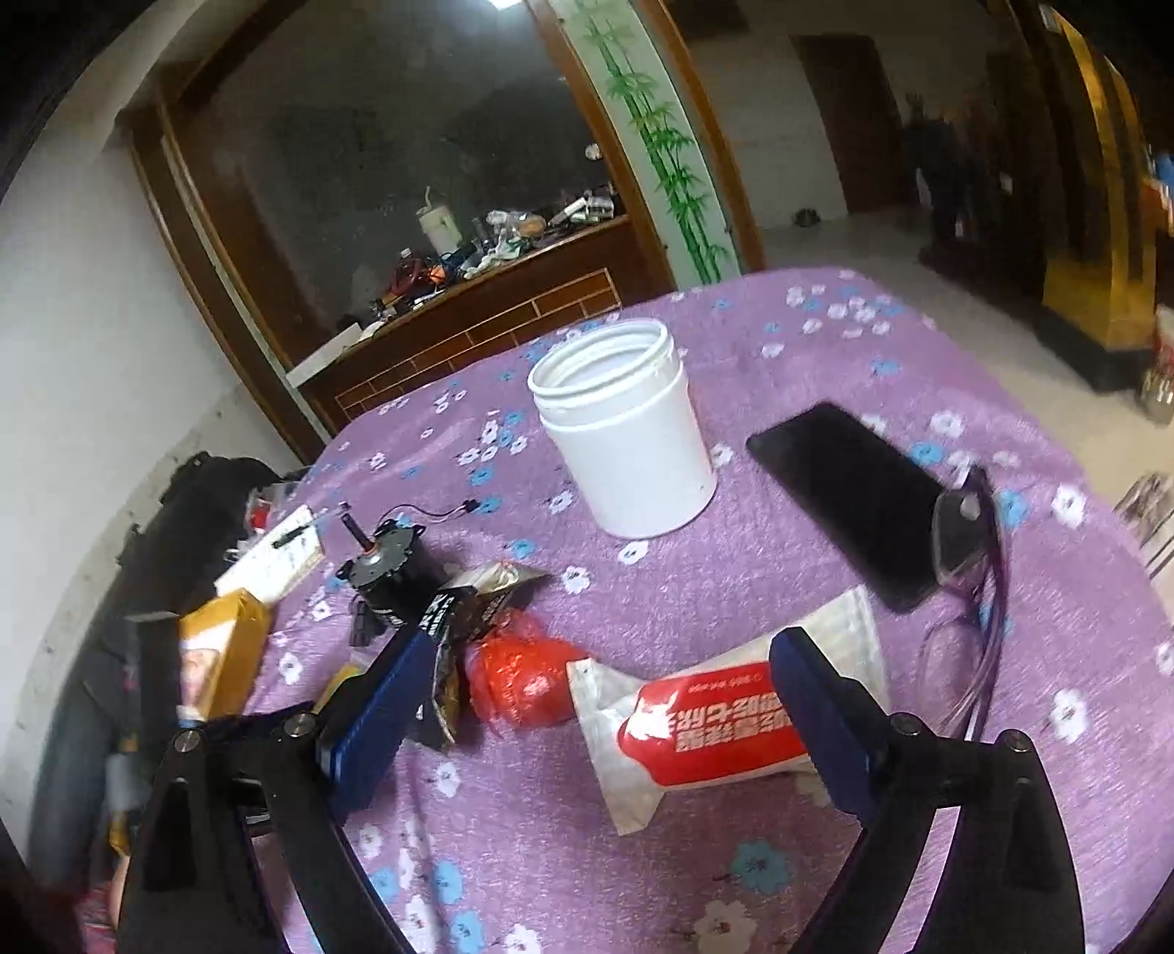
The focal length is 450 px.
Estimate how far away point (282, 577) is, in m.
0.414
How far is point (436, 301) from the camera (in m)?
1.045
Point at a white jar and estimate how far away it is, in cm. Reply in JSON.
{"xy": [624, 434], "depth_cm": 21.7}
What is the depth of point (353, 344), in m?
1.209
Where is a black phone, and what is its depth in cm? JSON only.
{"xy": [843, 498], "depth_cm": 21.8}
